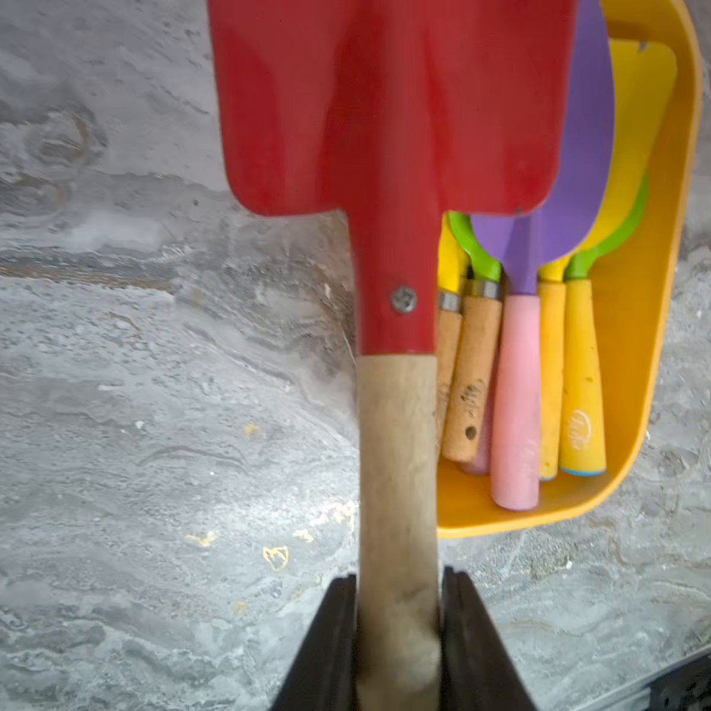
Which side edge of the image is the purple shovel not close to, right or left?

left

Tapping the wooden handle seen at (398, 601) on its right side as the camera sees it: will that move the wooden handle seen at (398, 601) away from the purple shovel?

yes

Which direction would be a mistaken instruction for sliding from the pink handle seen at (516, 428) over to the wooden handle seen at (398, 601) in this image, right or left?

right

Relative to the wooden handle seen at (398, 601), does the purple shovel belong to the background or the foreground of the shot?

the background

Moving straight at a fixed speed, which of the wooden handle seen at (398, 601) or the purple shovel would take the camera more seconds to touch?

the purple shovel

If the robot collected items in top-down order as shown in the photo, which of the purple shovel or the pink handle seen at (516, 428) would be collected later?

the pink handle

